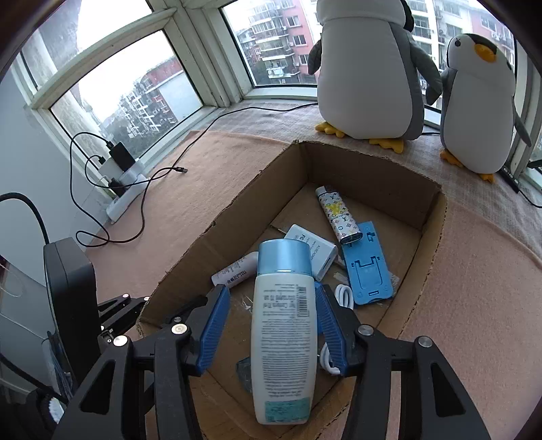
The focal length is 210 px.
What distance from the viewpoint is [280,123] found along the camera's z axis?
380mm

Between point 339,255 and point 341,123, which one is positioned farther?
point 341,123

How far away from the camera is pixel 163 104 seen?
0.439 m

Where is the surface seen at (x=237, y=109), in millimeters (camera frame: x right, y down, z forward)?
(-93, -341, 489)

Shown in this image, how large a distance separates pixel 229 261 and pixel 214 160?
232mm

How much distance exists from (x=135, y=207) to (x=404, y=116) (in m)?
0.515

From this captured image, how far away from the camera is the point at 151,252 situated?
28.8 centimetres

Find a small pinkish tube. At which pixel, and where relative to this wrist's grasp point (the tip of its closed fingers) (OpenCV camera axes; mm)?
(237, 271), offset (-34, -2, 69)

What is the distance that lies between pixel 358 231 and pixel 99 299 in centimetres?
42.7

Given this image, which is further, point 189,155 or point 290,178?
point 189,155

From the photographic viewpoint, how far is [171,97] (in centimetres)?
44.2

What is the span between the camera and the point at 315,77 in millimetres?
381

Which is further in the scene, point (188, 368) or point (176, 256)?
point (176, 256)

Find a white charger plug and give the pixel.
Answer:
(315, 250)

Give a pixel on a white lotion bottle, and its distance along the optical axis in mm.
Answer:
[283, 322], 128 mm

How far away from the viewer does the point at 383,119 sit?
232mm

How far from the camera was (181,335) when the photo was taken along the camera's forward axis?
69 mm

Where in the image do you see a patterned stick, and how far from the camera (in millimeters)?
[339,217], 194 millimeters

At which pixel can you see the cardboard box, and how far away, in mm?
[373, 169], 180 mm

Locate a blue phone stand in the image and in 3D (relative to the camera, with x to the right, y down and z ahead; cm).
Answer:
(369, 271), at (8.7, 3.2, 17.0)

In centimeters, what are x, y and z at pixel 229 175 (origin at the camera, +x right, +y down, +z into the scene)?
(-6.9, -9.6, 32.4)

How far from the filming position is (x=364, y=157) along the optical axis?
0.583 ft

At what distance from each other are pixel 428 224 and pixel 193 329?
205 mm
